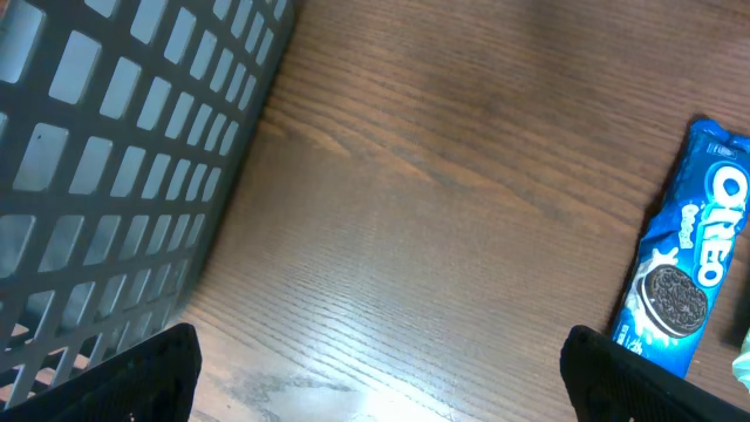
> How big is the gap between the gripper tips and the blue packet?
27.0 centimetres
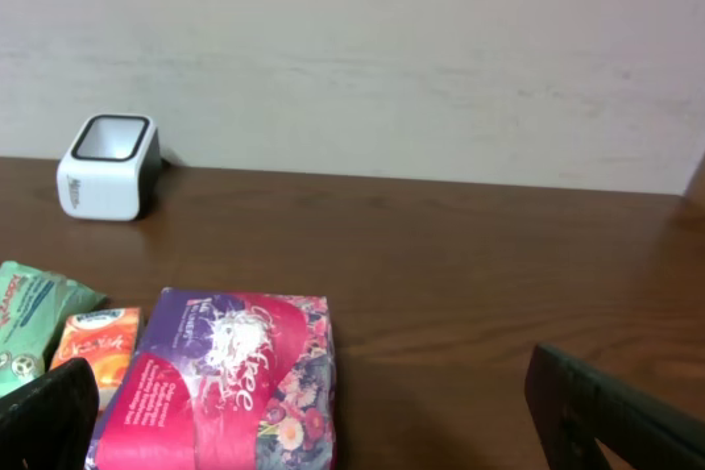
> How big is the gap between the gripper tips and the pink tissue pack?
13.5 centimetres
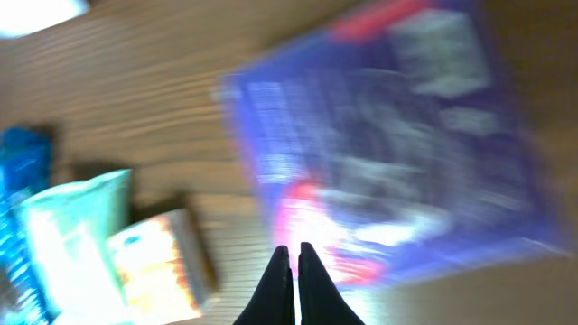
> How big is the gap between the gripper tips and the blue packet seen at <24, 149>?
26.5 centimetres
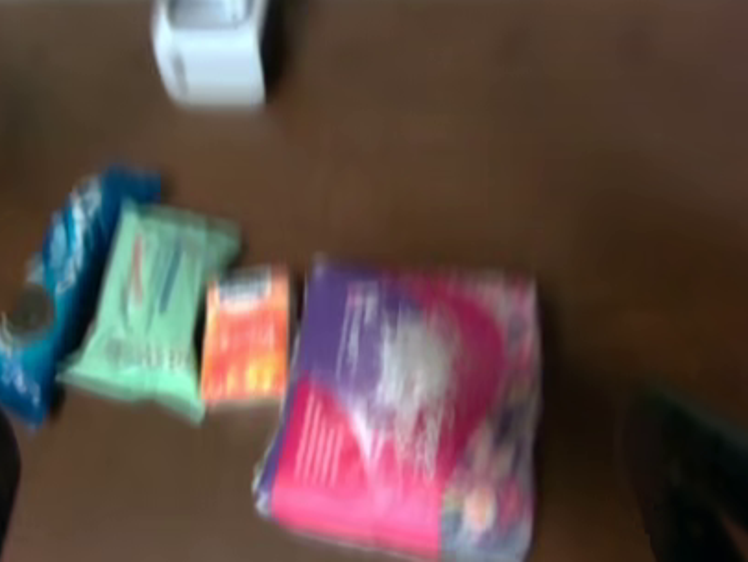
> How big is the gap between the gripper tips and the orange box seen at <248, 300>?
25.8 centimetres
